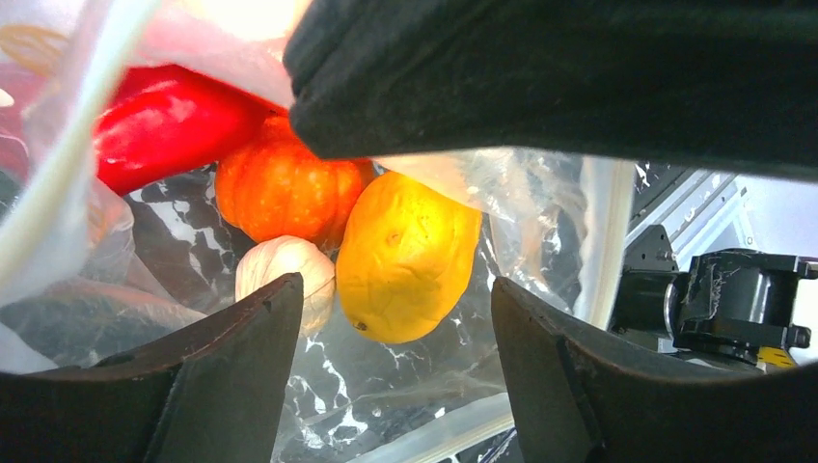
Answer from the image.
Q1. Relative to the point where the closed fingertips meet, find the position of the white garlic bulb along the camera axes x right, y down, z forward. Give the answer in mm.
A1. (-48, -9, 33)

